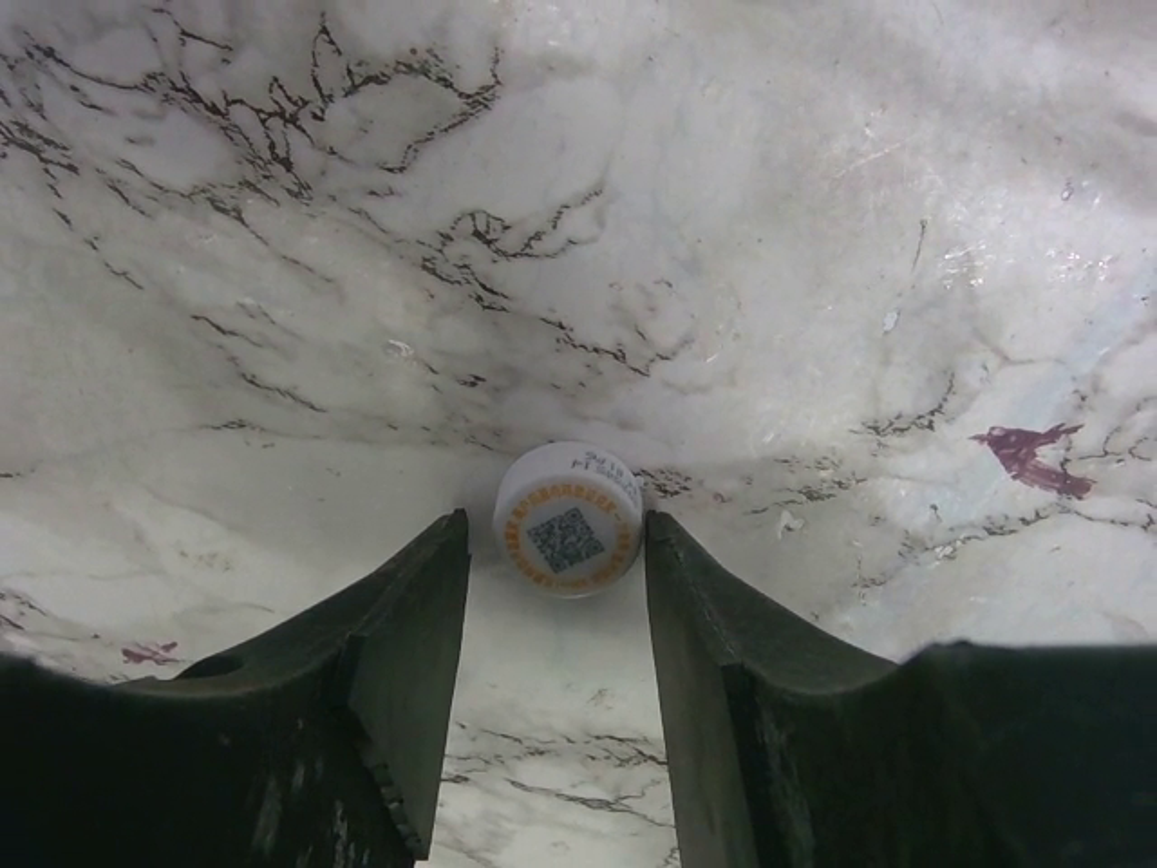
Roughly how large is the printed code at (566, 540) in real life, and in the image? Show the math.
Physical span ≈ 1.1 cm
Endpoints: (541, 553), (591, 528)
Span in the image = √((591 - 541)² + (553 - 528)²) = 56 px
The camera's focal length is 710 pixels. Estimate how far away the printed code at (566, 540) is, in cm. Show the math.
Distance from the camera = focal length · physical span / span in the image = 710 · 1.1 / 56 = 13.9 cm
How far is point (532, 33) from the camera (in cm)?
11.5
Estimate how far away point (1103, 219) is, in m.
0.125
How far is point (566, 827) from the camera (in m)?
0.191
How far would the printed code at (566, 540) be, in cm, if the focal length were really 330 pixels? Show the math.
Distance from the camera = focal length · physical span / span in the image = 330 · 1.1 / 56 = 6.5 cm
